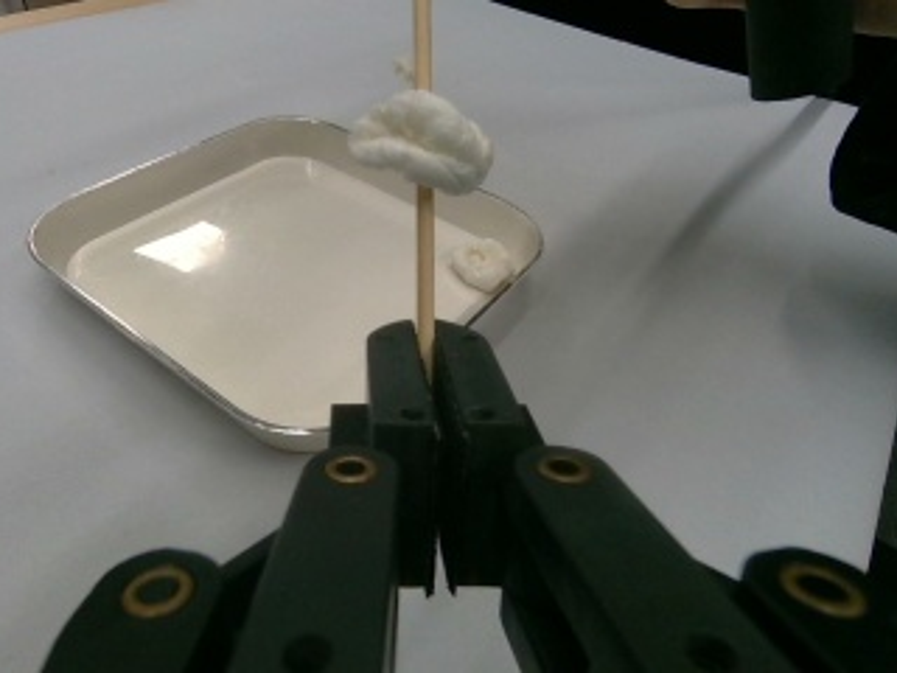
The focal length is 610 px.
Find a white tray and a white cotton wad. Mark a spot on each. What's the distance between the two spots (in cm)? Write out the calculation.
White tray: pixel (236, 250), depth ≈ 24.1 cm
White cotton wad: pixel (480, 262), depth ≈ 23.6 cm
Gap across the image ≈ 9.6 cm
Depth gap = 24.1 − 23.6 = 0.5 cm
Total distance = √(gap across the image² + depth gap²) = √(9.6² + 0.5²) = 9.6 cm
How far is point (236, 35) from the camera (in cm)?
42.6
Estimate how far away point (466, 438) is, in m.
0.074
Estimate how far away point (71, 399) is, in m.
0.185
